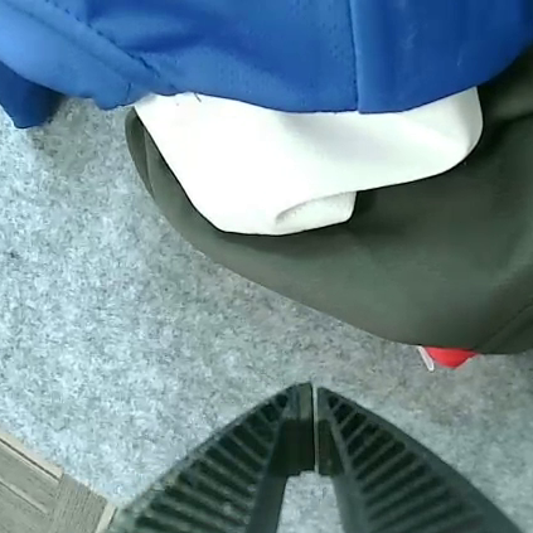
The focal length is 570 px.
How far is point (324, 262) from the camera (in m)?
0.17
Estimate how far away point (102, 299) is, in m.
0.25
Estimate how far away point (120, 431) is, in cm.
24.7
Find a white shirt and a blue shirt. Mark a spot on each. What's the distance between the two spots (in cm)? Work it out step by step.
White shirt: pixel (298, 165), depth ~ 15.2 cm
Blue shirt: pixel (260, 44), depth ~ 12.3 cm
Difference in the image plane ~ 2.0 cm
Depth difference = 15.2 - 12.3 = 2.9 cm
Straight-line distance = sqrt(difference in the image plane**2 + depth difference**2) = sqrt(2.0**2 + 2.9**2) = 3.5 cm
